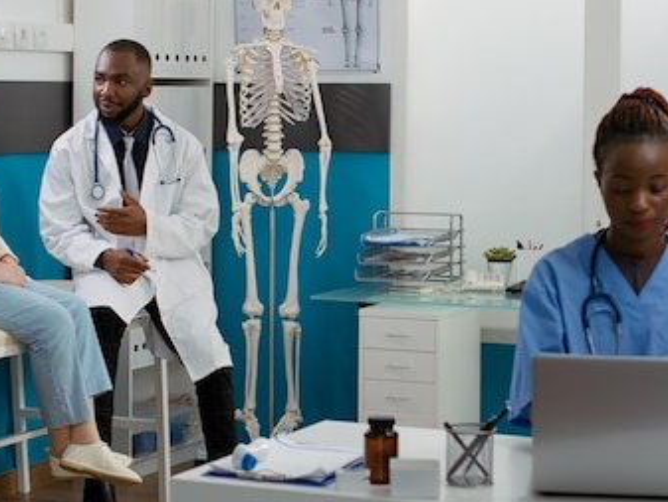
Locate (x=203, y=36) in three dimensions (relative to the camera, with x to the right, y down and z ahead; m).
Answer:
(-0.48, -0.79, 6.26)

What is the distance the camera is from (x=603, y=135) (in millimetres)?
2986

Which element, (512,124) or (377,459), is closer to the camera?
(377,459)

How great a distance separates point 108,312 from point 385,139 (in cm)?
134

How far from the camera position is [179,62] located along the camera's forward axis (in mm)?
6108

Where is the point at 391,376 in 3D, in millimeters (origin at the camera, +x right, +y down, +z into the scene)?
(185, 402, 5471)

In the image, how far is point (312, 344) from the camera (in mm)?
6271

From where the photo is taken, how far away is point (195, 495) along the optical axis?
2807mm

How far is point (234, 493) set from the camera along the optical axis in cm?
277

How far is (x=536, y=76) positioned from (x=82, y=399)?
209 cm

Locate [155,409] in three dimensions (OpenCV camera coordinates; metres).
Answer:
(-0.61, 0.55, 5.82)

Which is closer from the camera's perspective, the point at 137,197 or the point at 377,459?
the point at 377,459

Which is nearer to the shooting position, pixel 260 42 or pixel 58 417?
pixel 58 417

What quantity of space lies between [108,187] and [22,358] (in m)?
0.73

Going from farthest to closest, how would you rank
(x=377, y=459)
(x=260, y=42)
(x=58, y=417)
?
(x=260, y=42) → (x=58, y=417) → (x=377, y=459)

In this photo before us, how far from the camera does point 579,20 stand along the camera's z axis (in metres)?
5.89

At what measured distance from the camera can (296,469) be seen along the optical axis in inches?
112

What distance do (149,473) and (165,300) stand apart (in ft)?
2.66

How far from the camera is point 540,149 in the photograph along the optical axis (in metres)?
5.96

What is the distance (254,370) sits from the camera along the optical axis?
5.85 meters

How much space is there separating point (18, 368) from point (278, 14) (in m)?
1.45

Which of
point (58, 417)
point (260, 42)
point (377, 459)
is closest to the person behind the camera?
point (377, 459)

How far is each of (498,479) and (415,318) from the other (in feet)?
8.55
